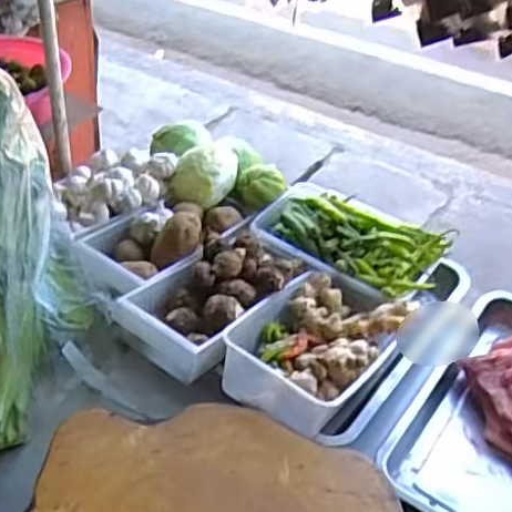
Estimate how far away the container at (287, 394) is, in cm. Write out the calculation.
Opposite edges: (327, 275), (221, 381)
True size: about 18.9 cm
Size in pixels = sqrt((327 - 221)^2 + (381 - 275)^2) = 150 px
Focal length: about 660 px
Distance = focal length * true size / size in pixels = 660 * 18.9 / 150 = 83.2 cm
